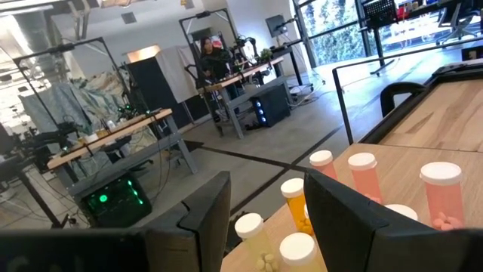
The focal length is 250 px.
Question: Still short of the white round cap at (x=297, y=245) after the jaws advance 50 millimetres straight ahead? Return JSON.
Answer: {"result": true}

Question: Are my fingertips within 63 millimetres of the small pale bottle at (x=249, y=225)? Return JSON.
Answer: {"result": false}

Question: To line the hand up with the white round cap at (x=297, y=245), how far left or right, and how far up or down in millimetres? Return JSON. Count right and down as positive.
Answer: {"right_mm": 36, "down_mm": 102}

